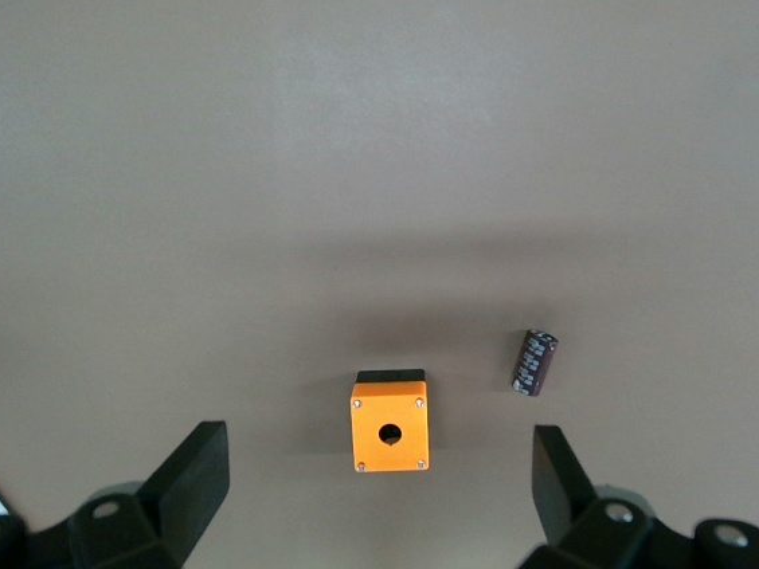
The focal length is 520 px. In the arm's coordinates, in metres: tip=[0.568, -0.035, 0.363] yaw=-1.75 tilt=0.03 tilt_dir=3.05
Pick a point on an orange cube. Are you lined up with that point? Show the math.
Orange cube: at (388, 427)
Where the gripper would land: (404, 257)
Offset right in the picture ≈ -0.018 m
Offset up in the picture ≈ -0.162 m
Picture right, in the arm's axes = (cos(yaw), sin(yaw)) = (cos(-1.75), sin(-1.75)) = (-0.178, -0.984)
Picture up, in the arm's axes = (-sin(yaw), cos(yaw)) = (0.984, -0.178)
Move = offset right × picture right + offset up × picture up = -0.018 × (-0.178, -0.984) + (-0.162) × (0.984, -0.178) = (-0.156, 0.047) m
New position = tip + move = (0.568, -0.035) + (-0.156, 0.047) = (0.412, 0.012) m
Length of the move = √((-0.156)² + 0.047²) = 0.163 m
Lined up (within 0.02 m)? 0.163 ≥ 0.02, so no
